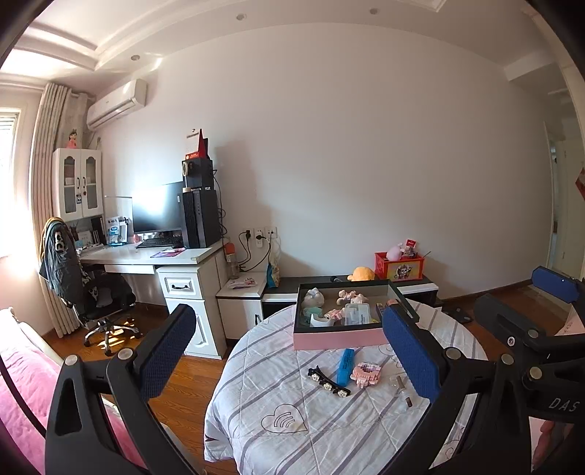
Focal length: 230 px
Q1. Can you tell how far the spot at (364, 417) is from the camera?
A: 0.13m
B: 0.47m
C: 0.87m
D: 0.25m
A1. D

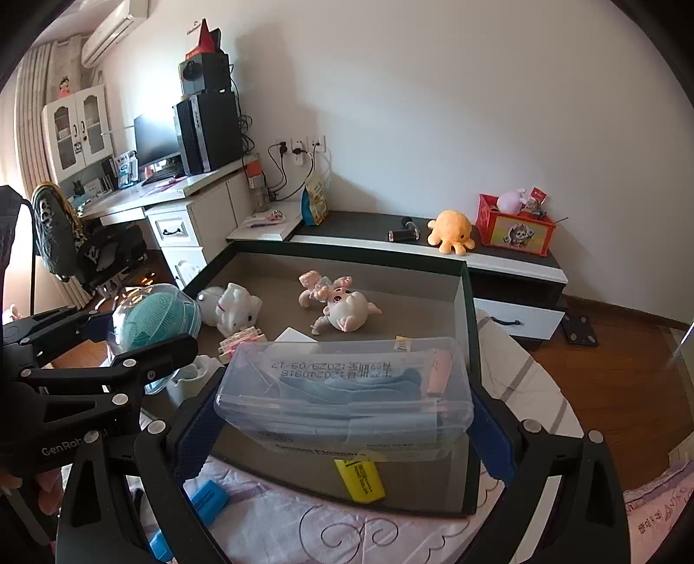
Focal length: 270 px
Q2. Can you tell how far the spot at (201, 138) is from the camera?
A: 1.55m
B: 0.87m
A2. B

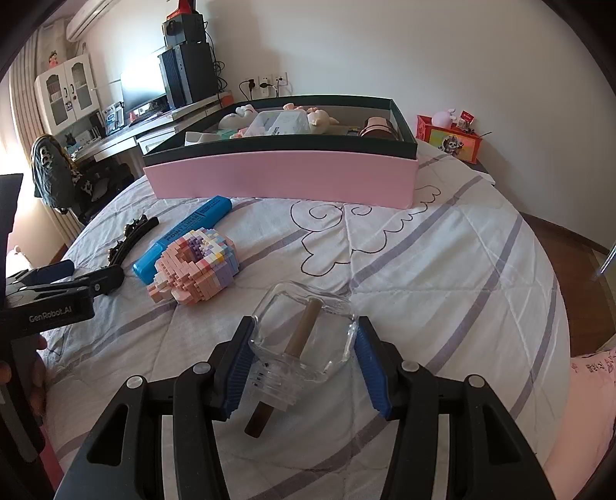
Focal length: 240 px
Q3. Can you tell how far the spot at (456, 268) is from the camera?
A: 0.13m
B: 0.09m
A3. A

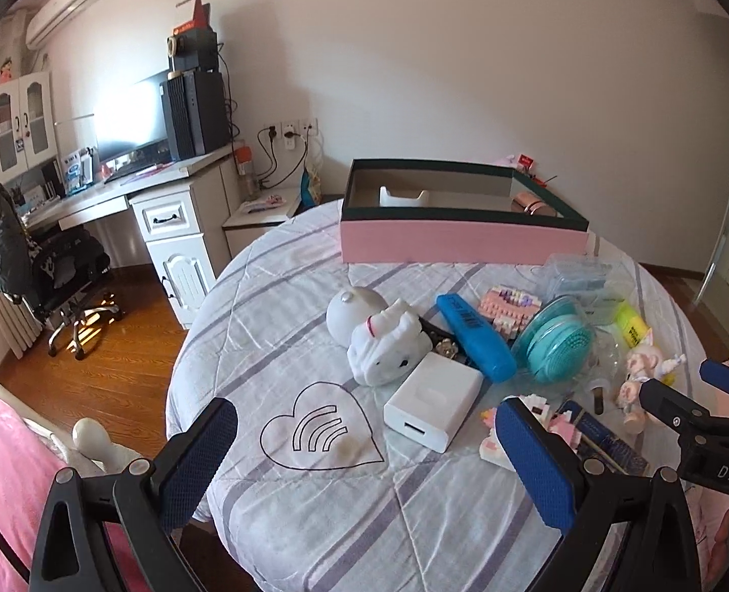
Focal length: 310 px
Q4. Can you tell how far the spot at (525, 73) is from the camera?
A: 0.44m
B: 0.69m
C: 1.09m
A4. C

